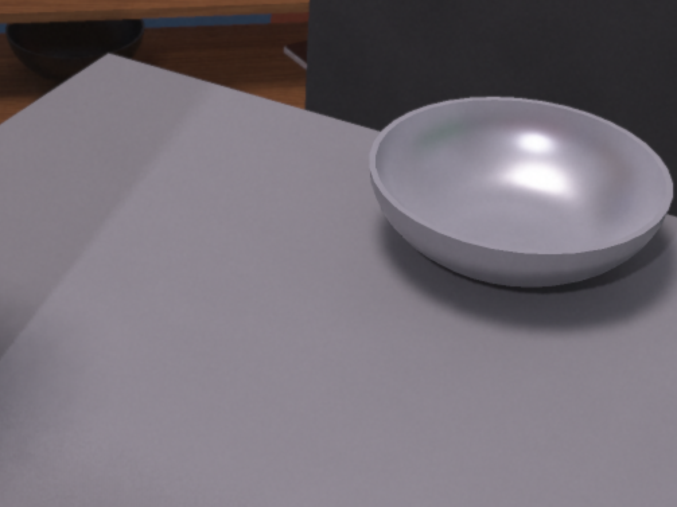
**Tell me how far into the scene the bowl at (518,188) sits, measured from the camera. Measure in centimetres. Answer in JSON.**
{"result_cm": 68.3}

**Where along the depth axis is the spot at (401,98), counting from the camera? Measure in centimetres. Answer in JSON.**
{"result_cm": 106.4}

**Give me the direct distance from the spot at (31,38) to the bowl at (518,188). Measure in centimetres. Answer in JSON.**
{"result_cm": 113.8}

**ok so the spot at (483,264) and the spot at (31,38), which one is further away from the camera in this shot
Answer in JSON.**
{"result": "spot at (31,38)"}

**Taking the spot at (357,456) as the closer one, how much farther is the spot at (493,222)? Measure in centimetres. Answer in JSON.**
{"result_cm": 13.4}

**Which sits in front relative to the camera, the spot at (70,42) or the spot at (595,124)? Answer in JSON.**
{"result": "spot at (595,124)"}

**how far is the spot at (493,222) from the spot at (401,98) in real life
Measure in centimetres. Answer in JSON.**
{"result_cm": 41.8}

